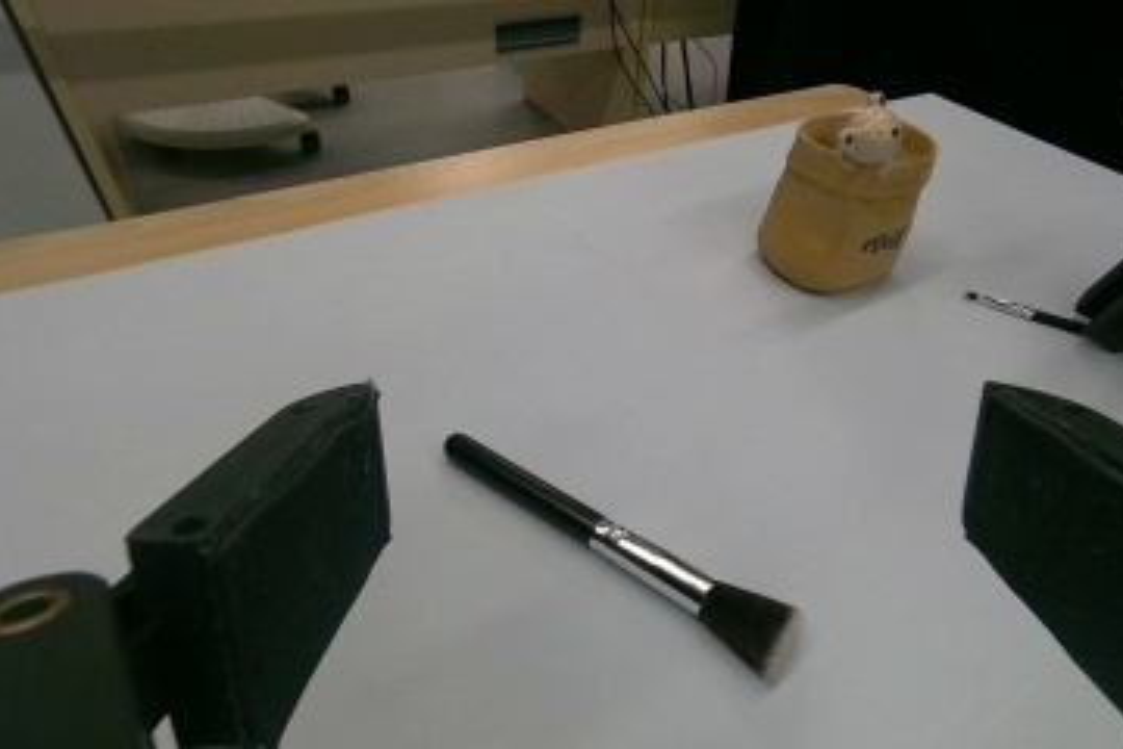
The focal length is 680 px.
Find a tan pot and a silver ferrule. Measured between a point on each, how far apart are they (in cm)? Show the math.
Tan pot: pixel (837, 223), depth ≈ 35.3 cm
Silver ferrule: pixel (653, 566), depth ≈ 23.5 cm
Difference in the image plane ≈ 17.9 cm
Depth difference = 35.3 − 23.5 = 11.8 cm
Straight-line distance = √(difference in the image plane² + depth difference²) = √(17.9² + 11.8²) = 21.4 cm
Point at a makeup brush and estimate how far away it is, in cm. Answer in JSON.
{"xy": [750, 619], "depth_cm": 21.8}
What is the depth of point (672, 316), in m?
0.36
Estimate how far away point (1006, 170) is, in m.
0.53
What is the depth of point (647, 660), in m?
0.22
